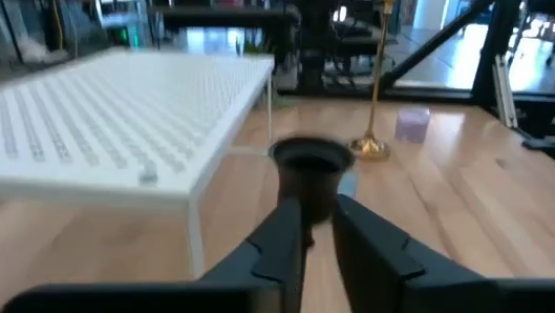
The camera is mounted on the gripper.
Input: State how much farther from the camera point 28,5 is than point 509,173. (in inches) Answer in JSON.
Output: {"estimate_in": 134.0}
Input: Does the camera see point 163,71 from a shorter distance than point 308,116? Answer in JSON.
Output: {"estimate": true}
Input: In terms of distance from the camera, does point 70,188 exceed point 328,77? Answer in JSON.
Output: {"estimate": false}
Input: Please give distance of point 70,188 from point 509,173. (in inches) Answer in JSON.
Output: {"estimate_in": 20.1}
